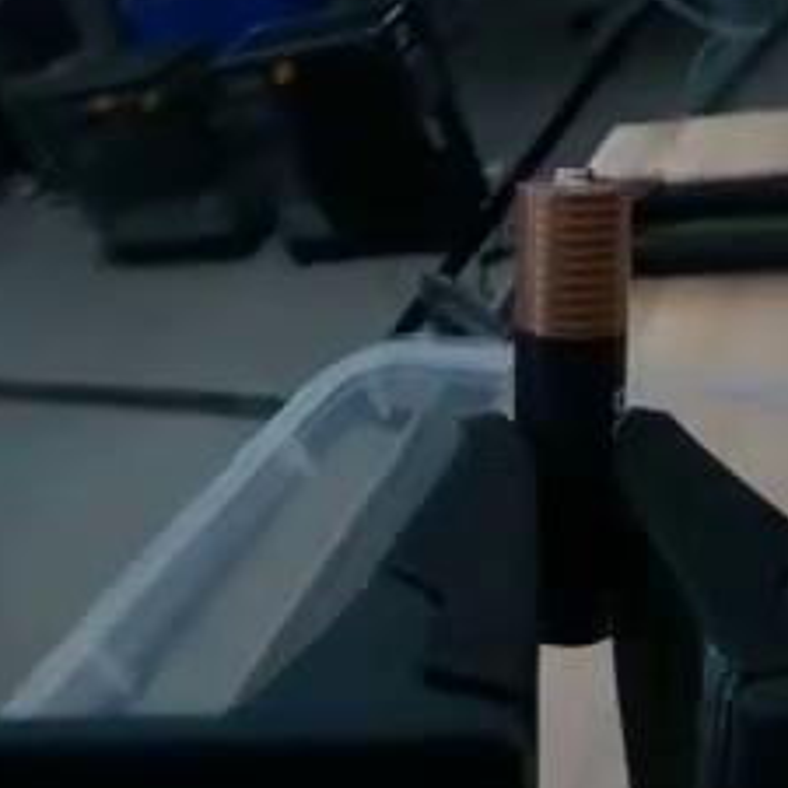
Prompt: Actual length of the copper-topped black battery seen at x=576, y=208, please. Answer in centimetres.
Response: Best guess, 4.0 cm.

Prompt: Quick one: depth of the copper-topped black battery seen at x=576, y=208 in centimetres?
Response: The copper-topped black battery seen at x=576, y=208 sits about 10.0 cm away.

